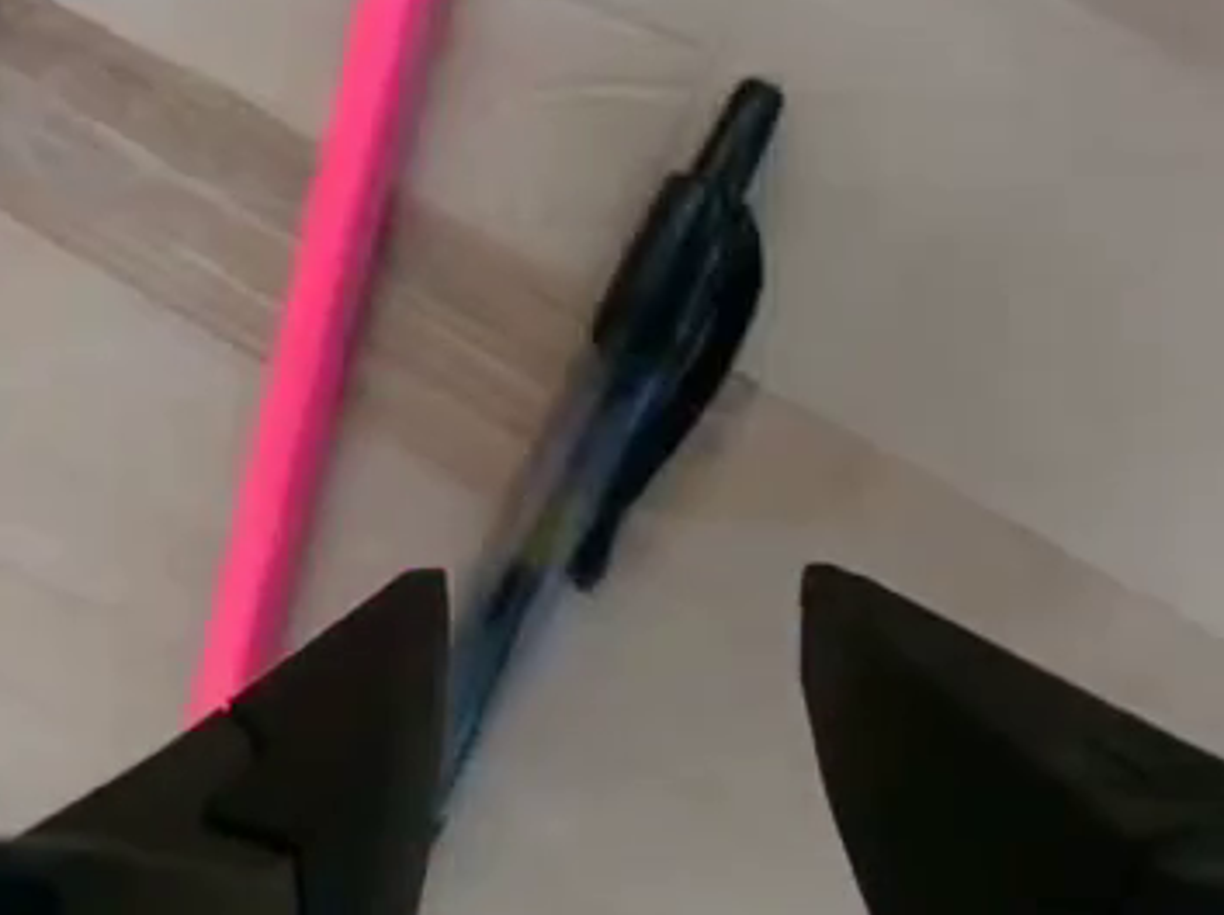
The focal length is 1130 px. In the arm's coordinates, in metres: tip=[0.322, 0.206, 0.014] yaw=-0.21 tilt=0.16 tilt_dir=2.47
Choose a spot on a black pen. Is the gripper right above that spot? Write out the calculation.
Black pen: at (615, 431)
Going straight down, the gripper lands at: (630, 557)
Error right in the image ≈ -0.002 m
Error up in the image ≈ 0.014 m
Image right, in the arm's axes = (cos(yaw), sin(yaw)) = (cos(-0.21), sin(-0.21)) = (0.978, -0.208)
Image up, in the arm's axes = (-sin(yaw), cos(yaw)) = (0.208, 0.978)
Move = error right × image right + error up × image up = -0.002 × (0.978, -0.208) + 0.014 × (0.208, 0.978) = (0.001, 0.014) m
Goal = tip + move = (0.322, 0.206) + (0.001, 0.014) = (0.323, 0.220) m
Length of the move = √(0.001² + 0.014²) = 0.014 m
Lined up (within 0.02 m)? 0.014 < 0.02, so yes
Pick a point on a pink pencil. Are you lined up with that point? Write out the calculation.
Pink pencil: at (310, 272)
Going straight down, the gripper lands at: (630, 557)
Error right in the image ≈ -0.033 m
Error up in the image ≈ 0.030 m
Image right, in the arm's axes = (cos(yaw), sin(yaw)) = (cos(-0.21), sin(-0.21)) = (0.978, -0.208)
Image up, in the arm's axes = (-sin(yaw), cos(yaw)) = (0.208, 0.978)
Move = error right × image right + error up × image up = -0.033 × (0.978, -0.208) + 0.030 × (0.208, 0.978) = (-0.026, 0.036) m
Goal = tip + move = (0.322, 0.206) + (-0.026, 0.036) = (0.296, 0.242) m
Length of the move = √((-0.026)² + 0.036²) = 0.044 m
Lined up (within 0.02 m)? 0.044 ≥ 0.02, so no
